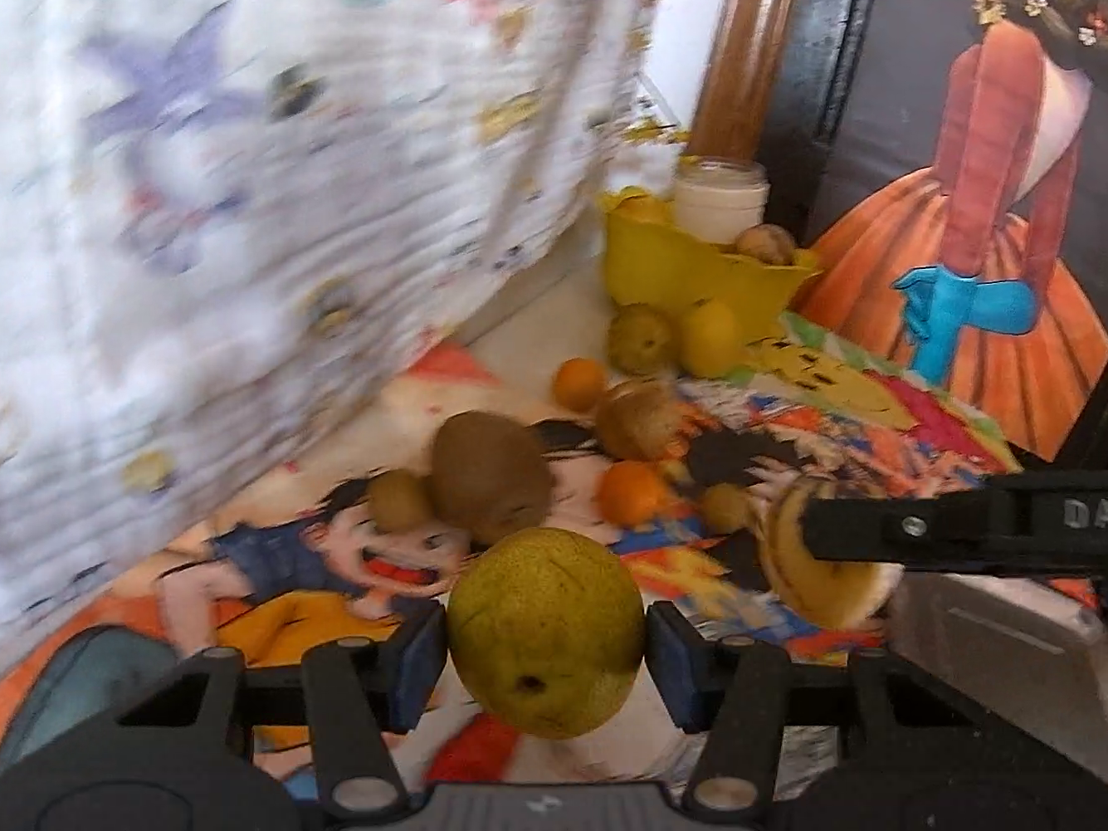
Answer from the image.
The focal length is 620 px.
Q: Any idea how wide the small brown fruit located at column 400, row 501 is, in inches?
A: approx. 1.1 inches
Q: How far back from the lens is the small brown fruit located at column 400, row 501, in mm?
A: approx. 244 millimetres
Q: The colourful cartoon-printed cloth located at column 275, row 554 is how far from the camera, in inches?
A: approx. 8.7 inches
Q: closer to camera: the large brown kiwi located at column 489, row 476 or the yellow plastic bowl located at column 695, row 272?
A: the large brown kiwi
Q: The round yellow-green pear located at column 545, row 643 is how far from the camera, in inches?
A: approx. 4.6 inches
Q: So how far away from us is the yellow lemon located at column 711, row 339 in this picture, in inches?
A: approx. 17.1 inches
